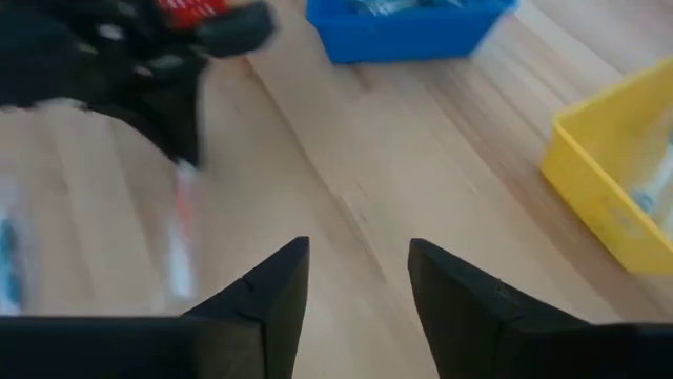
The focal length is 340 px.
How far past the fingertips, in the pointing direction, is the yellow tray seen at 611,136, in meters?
0.150 m.
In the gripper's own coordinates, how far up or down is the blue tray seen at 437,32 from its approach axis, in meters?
Up by 0.078 m.
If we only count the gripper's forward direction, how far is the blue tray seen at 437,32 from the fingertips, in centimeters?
19.3 cm.
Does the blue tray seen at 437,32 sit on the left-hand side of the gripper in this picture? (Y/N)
N.
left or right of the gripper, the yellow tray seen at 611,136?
Right.
